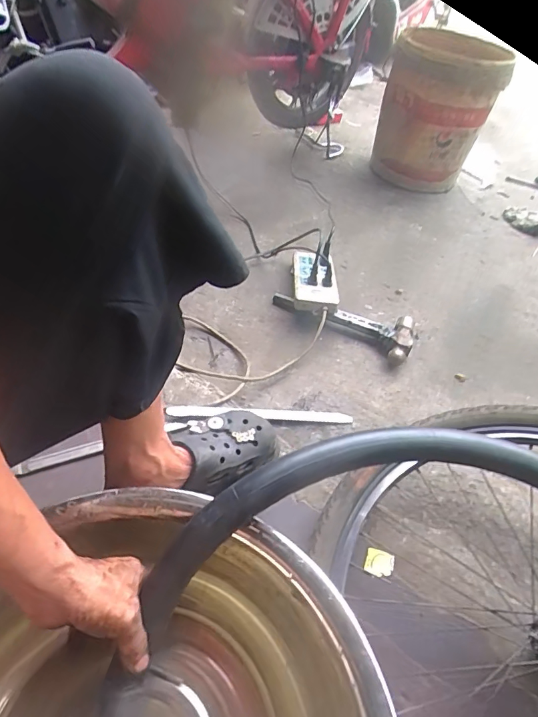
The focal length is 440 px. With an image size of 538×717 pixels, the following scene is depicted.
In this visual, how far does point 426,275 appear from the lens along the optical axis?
3.251 feet

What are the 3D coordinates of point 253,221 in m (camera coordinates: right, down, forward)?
(-0.036, -0.332, 1.063)

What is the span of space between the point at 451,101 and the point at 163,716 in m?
1.314

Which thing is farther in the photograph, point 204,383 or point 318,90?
point 318,90

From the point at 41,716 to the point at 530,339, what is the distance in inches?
38.40

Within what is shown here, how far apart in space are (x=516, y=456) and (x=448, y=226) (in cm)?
82.7

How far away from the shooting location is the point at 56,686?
1.463 feet

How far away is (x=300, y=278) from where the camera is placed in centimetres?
90.0

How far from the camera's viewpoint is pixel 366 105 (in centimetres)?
168.0

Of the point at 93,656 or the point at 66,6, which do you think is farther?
the point at 66,6

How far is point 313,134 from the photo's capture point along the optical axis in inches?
55.00

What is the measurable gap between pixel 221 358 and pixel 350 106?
1.426m

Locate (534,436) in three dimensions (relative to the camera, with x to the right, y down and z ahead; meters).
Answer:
(0.336, 0.099, 0.555)

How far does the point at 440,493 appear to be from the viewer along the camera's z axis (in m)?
0.633

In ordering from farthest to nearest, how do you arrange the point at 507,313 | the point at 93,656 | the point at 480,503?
1. the point at 507,313
2. the point at 480,503
3. the point at 93,656

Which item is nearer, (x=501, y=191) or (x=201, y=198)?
(x=201, y=198)

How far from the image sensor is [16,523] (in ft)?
1.007

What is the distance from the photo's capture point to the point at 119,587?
0.375 meters

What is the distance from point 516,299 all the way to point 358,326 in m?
0.403

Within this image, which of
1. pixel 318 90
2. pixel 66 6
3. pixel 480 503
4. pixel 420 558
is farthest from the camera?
pixel 66 6

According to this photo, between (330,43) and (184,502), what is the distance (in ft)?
3.784

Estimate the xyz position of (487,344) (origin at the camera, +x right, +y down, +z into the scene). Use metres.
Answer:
(0.448, -0.029, 0.901)

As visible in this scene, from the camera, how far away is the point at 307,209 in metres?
1.129
